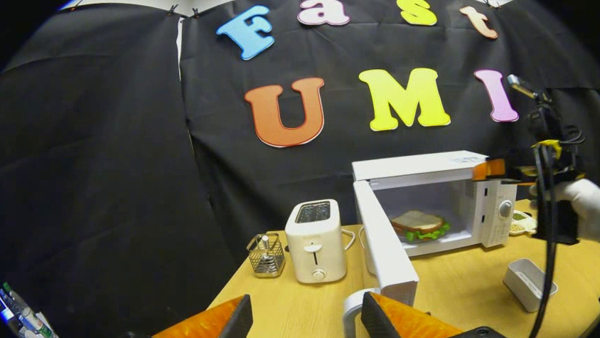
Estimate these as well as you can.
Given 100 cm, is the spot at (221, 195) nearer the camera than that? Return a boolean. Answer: True
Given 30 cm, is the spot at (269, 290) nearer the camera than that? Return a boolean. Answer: False
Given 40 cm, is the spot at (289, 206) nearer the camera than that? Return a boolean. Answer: False
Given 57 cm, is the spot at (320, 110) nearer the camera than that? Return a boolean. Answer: False
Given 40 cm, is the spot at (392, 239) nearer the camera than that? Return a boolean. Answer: True
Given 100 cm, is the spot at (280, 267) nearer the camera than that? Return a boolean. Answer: True
